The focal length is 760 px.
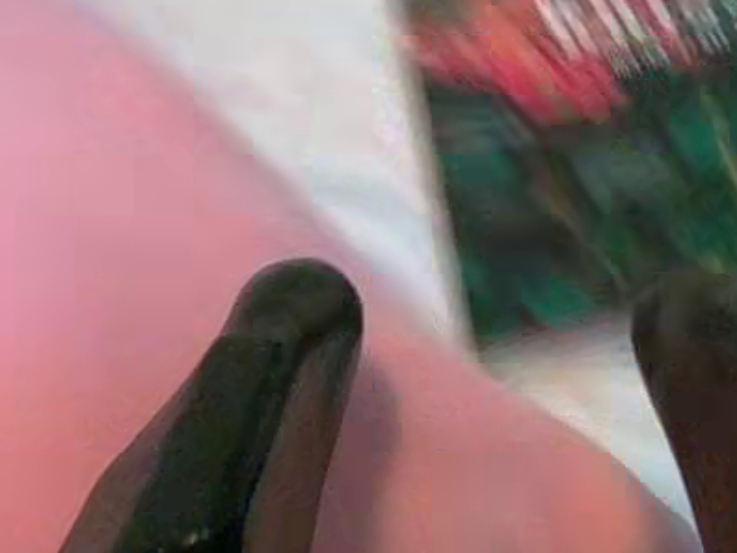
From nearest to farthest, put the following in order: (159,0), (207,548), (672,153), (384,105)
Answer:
(207,548) < (672,153) < (384,105) < (159,0)

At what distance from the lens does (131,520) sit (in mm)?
64

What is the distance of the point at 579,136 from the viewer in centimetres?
25.1

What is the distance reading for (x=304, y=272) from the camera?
0.335ft

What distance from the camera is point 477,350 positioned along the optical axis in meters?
0.208

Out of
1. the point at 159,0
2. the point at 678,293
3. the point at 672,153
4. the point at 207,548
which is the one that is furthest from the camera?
the point at 159,0

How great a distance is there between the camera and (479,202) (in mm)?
244

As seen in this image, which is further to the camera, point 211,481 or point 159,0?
point 159,0

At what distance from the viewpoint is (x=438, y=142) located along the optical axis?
26.8 cm

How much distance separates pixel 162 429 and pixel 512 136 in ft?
0.688

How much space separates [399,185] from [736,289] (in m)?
0.178

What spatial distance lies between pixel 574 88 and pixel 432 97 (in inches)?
2.10

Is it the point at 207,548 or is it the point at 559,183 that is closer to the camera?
the point at 207,548

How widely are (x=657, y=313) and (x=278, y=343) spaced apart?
5.1 centimetres

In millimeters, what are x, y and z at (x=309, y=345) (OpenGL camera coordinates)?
(-6, -7, -82)

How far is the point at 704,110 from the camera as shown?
0.806ft

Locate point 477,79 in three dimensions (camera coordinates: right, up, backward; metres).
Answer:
(0.042, 0.075, -0.286)

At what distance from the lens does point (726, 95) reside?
0.248m

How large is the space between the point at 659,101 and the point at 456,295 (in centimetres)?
10.3

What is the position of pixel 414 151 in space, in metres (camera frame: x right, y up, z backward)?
(0.017, 0.045, -0.271)

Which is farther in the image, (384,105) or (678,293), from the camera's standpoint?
(384,105)

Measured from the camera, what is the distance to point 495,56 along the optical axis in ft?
0.959
